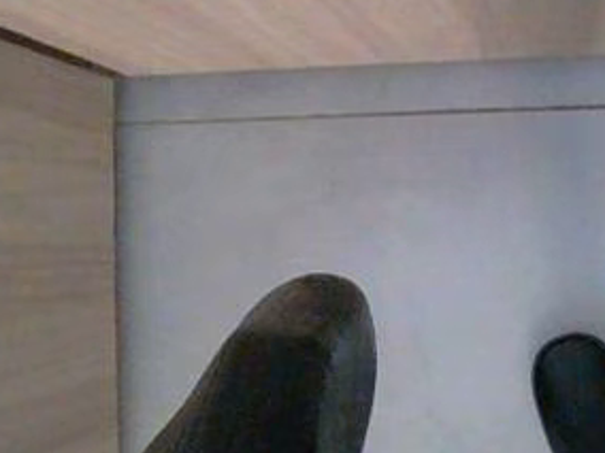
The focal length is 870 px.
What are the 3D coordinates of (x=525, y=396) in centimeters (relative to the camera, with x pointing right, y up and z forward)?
(16.9, -13.0, 64.2)

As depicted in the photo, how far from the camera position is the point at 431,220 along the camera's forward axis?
661mm

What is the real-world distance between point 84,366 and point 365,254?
223 mm

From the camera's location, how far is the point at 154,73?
69.7 cm

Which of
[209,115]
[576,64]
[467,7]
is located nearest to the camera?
[467,7]

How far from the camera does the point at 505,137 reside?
64.3 cm

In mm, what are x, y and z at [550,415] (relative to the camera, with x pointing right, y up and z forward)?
(184, -141, 621)

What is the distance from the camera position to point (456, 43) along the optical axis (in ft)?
1.87

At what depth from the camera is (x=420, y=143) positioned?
66.2 cm

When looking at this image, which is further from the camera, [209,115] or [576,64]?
[209,115]

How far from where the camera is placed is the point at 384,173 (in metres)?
0.67

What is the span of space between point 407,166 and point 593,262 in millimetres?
159

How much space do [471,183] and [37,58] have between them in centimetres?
31.4

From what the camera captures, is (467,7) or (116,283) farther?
(116,283)

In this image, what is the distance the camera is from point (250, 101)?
0.70m

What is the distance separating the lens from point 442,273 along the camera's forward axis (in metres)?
0.66

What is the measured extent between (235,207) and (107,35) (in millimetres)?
185

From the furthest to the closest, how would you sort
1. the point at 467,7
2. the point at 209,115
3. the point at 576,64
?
the point at 209,115
the point at 576,64
the point at 467,7

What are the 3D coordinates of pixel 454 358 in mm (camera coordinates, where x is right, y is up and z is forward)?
(117, -102, 657)

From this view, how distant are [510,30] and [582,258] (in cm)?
19.3

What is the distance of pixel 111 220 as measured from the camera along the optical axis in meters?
0.71
